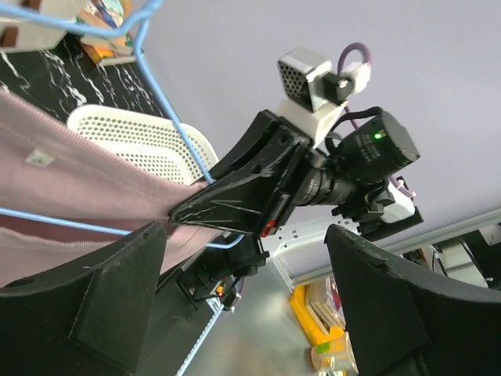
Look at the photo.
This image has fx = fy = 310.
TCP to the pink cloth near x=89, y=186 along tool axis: 2 inches.
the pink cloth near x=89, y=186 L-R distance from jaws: Left 4 inches.
